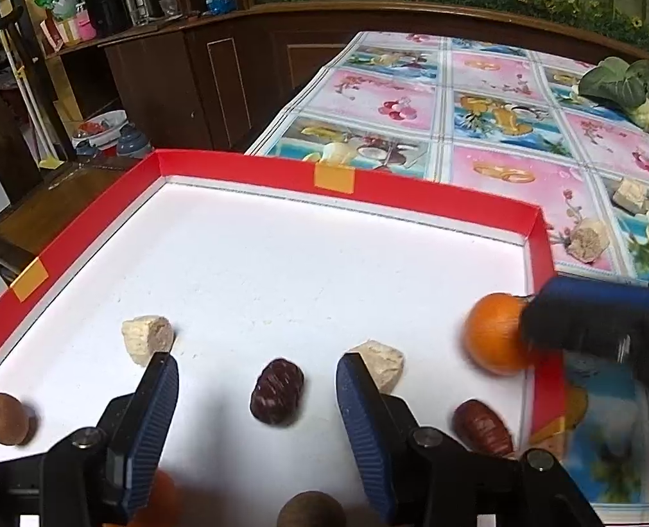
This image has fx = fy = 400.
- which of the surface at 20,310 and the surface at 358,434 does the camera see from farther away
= surface at 20,310
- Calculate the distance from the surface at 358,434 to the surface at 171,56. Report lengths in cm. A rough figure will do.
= 151
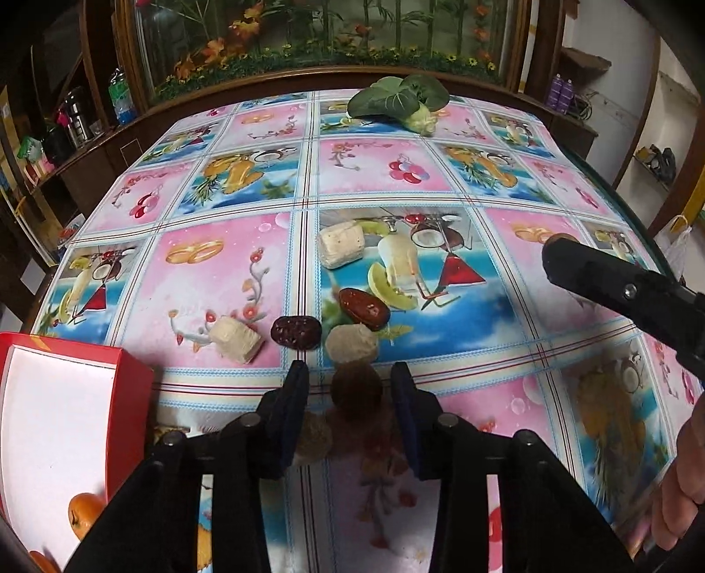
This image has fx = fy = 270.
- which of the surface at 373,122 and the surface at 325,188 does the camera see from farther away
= surface at 373,122
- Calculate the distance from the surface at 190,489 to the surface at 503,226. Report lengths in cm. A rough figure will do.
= 26
